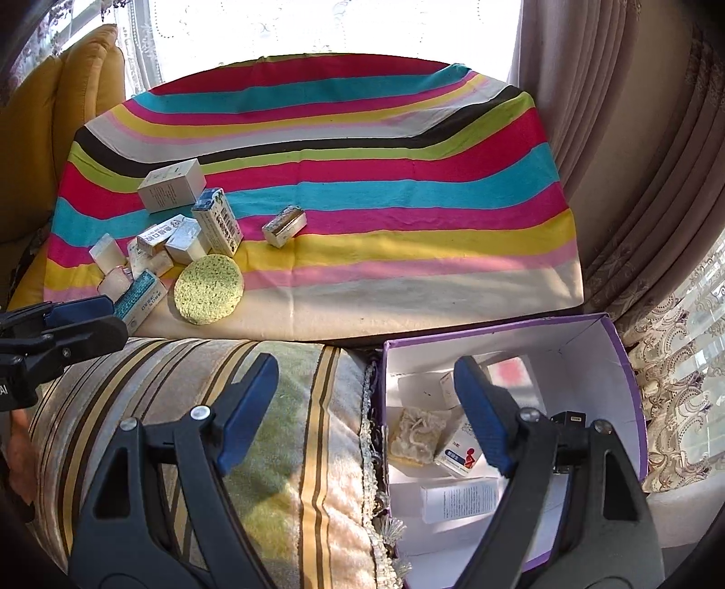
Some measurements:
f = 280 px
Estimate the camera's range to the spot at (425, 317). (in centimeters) 25.6 cm.
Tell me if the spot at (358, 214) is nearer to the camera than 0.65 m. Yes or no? Yes.
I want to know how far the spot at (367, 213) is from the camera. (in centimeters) 33.5 cm.
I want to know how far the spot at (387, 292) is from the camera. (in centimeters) 27.0 cm.
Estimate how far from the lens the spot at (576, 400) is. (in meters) 0.294 m.
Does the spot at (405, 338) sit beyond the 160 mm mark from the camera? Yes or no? Yes.
